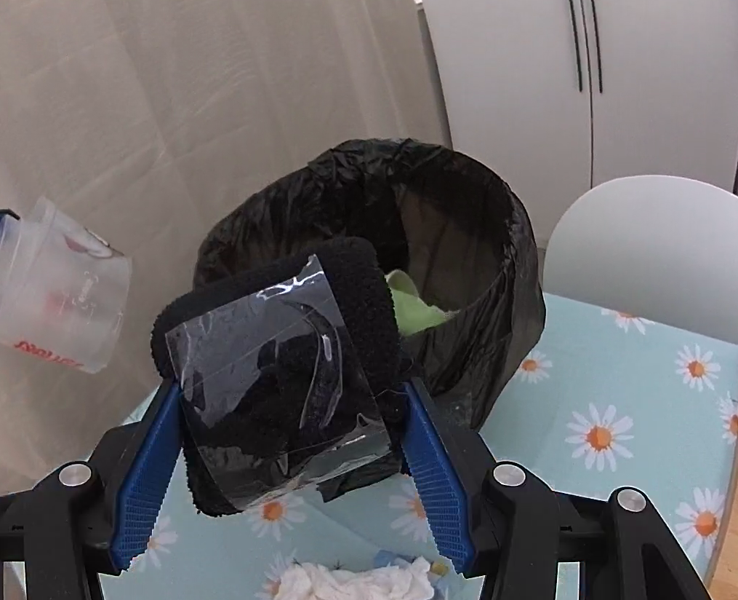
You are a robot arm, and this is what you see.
Of the pair point (215, 95) and point (287, 89), the one farther out is point (287, 89).
The camera is separated from point (362, 384) by 111 mm.
The camera is separated from point (144, 143) by 589 mm.
Point (230, 76) sits 687 mm from the camera.
